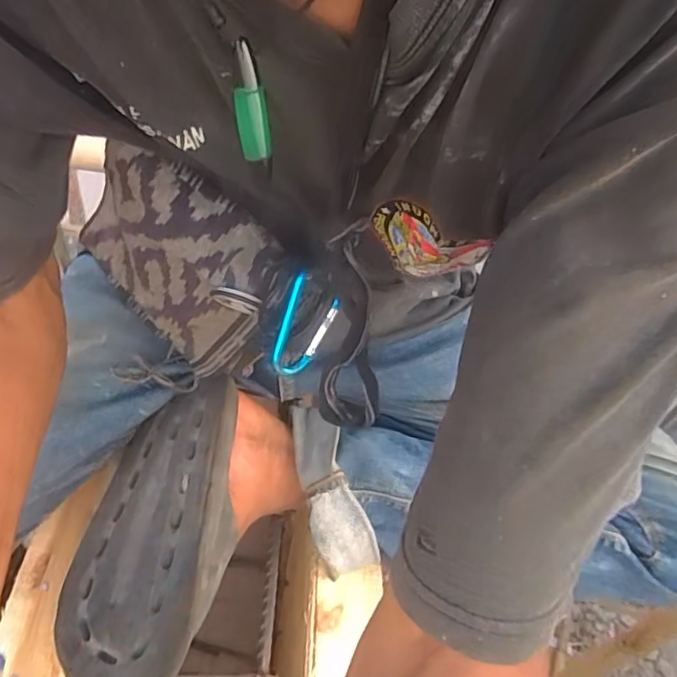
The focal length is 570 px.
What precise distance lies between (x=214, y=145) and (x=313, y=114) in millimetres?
78

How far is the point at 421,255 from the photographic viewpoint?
11.50 inches

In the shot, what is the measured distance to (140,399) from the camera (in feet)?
1.472

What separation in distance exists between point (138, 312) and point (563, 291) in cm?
38.6

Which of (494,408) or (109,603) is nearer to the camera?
(494,408)

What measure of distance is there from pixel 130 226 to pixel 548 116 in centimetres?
30.0

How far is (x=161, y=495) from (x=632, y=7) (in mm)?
391

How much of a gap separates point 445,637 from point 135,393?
33.3cm

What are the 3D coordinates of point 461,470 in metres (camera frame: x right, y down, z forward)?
(0.040, 0.044, 0.193)

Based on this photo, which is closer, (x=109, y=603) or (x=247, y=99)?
(x=247, y=99)

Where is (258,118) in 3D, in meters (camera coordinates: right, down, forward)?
(-0.029, -0.078, 0.199)

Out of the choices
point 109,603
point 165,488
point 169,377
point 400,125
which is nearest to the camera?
point 400,125

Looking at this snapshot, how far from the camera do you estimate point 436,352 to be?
0.506 metres

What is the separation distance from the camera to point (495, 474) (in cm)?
18.5

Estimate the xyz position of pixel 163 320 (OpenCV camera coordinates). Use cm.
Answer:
(-14.1, -1.5, 44.7)

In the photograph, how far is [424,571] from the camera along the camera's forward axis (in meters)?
0.199

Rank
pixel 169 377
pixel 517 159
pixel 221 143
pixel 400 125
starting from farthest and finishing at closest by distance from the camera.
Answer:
pixel 169 377
pixel 221 143
pixel 400 125
pixel 517 159

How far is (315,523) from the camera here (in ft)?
1.450

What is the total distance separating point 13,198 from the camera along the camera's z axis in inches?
10.39

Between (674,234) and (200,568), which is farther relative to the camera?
(200,568)

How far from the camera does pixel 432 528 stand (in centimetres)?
19.9

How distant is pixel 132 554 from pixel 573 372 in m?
0.337

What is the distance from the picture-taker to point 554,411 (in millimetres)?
178
